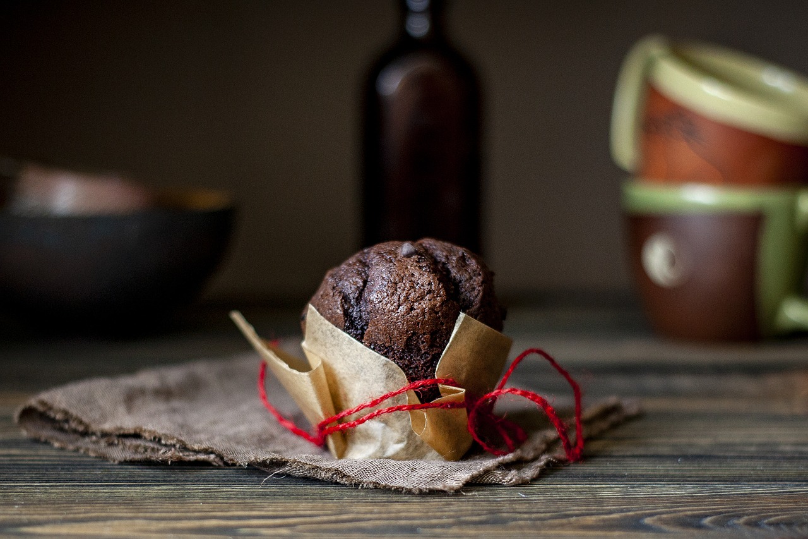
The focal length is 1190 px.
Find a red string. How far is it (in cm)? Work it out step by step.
Pixel: (471, 404)
Opposite edges: (265, 406), (580, 414)
Apparent span = √((580 − 265)² + (414 − 406)²) = 315 px
Real span ≈ 11.1 cm
Distance = focal length × real span / apparent span = 1190 × 11.1 / 315 = 41.9 cm
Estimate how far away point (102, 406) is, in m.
0.449
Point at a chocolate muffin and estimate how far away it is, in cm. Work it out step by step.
Pixel: (408, 300)
Opposite edges: (303, 311), (495, 297)
Apparent span = √((495 − 303)² + (311 − 297)²) = 193 px
Real span ≈ 6.7 cm
Distance = focal length × real span / apparent span = 1190 × 6.7 / 193 = 41.3 cm
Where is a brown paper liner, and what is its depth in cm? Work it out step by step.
Pixel: (380, 375)
Opposite edges: (271, 371), (490, 390)
Apparent span = √((490 − 271)² + (390 − 371)²) = 220 px
Real span ≈ 7.5 cm
Distance = focal length × real span / apparent span = 1190 × 7.5 / 220 = 40.6 cm
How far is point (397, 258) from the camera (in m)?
0.415
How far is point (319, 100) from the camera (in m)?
0.751
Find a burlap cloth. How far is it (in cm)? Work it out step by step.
Pixel: (254, 436)
Opposite edges: (26, 407), (637, 412)
Apparent span = √((637 − 26)² + (412 − 407)²) = 611 px
Real span ≈ 22.4 cm
Distance = focal length × real span / apparent span = 1190 × 22.4 / 611 = 43.6 cm
